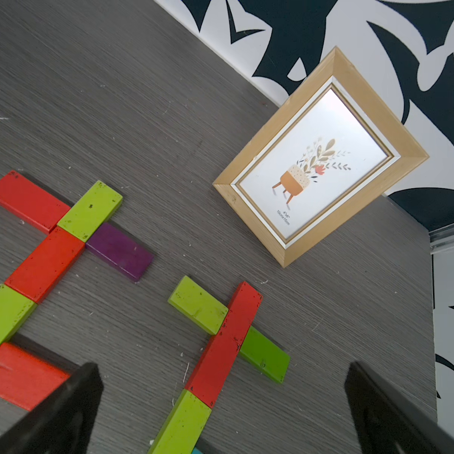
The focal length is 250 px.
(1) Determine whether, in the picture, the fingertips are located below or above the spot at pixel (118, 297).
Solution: Below.
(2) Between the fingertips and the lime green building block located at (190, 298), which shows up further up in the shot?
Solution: The lime green building block located at (190, 298).
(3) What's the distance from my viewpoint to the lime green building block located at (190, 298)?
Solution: Around 263 millimetres.
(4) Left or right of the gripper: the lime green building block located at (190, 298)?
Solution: Left.
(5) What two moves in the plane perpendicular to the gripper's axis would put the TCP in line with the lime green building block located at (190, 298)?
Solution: Left by 41 millimetres, down by 90 millimetres.
